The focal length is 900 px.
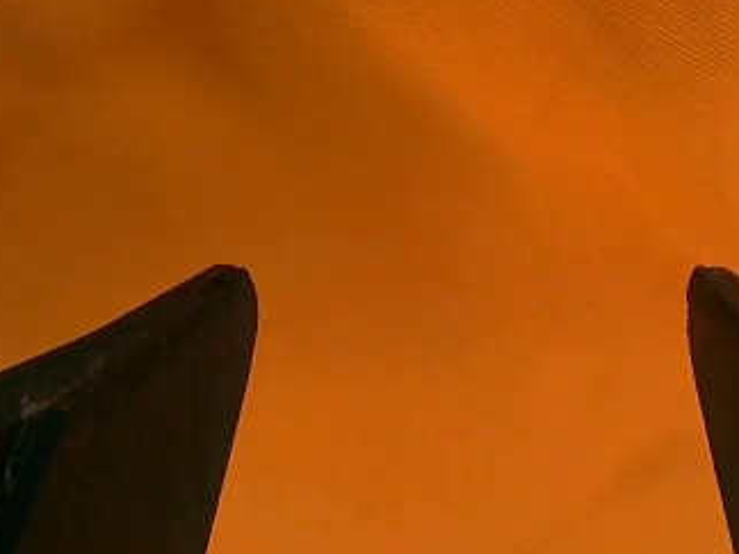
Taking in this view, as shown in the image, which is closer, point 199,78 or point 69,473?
point 69,473

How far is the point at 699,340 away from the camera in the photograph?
0.446 ft

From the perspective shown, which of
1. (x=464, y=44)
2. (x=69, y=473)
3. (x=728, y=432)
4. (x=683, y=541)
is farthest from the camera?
(x=683, y=541)

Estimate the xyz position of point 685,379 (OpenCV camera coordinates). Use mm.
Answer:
(84, 28, 231)

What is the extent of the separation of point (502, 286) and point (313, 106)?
62mm

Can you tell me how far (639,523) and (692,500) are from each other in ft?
0.054

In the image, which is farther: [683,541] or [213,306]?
[683,541]

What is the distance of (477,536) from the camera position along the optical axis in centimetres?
24.7

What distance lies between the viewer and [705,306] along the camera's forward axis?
129 mm

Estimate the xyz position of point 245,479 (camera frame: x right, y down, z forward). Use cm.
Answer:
(-3.0, 4.9, 23.2)

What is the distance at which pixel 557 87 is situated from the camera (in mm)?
192

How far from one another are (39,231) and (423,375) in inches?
3.63

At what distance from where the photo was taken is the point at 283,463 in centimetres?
23.0

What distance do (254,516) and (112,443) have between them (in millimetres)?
141

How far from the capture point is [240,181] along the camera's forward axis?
0.200 meters

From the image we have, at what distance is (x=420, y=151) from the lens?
0.198 meters

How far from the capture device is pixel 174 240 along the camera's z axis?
0.206 m

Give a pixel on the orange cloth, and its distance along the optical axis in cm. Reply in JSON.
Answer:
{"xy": [448, 17], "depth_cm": 18.5}
